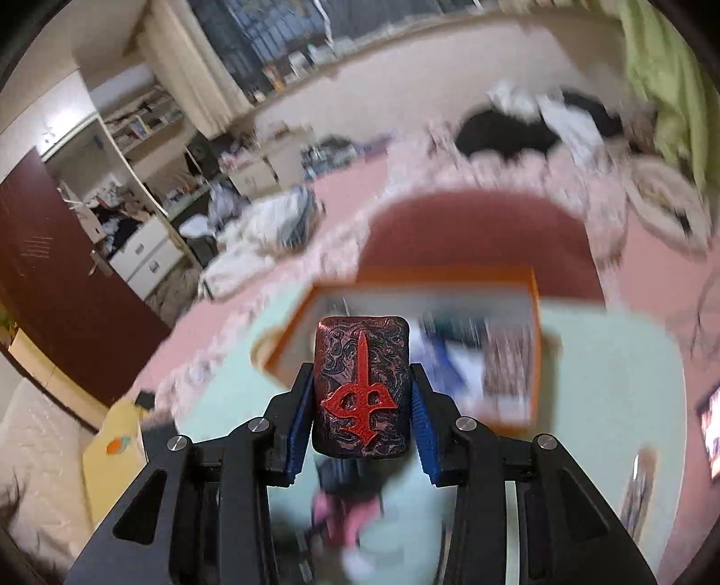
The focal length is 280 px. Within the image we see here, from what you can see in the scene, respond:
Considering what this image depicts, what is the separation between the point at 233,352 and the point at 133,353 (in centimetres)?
156.5

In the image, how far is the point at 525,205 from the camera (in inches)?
11.01

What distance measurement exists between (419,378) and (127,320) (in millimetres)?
1889

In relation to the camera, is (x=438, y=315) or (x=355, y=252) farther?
(x=355, y=252)

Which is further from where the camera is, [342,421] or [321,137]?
[321,137]

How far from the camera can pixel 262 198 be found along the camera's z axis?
4.839 feet

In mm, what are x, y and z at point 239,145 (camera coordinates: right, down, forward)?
(-840, -1039, 1633)

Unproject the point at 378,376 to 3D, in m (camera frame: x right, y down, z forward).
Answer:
(0.007, 0.033, 0.105)

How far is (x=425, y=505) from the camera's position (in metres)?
0.162

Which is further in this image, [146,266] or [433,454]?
[146,266]

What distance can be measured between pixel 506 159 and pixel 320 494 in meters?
0.960

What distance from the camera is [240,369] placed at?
0.357 metres

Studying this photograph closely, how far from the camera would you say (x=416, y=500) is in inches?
6.61

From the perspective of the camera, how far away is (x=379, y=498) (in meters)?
0.178

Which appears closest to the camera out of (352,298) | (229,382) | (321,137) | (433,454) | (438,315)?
(433,454)

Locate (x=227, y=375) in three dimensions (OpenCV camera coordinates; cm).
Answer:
(-19.2, 11.9, 35.8)

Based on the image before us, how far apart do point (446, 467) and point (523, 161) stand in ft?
3.012

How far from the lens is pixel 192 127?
5.557ft

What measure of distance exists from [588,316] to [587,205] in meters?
0.433

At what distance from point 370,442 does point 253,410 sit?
9.97 inches

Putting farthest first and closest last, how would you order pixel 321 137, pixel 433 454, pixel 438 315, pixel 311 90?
pixel 321 137
pixel 311 90
pixel 438 315
pixel 433 454

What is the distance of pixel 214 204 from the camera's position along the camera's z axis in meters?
1.516

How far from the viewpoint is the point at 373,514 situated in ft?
0.557
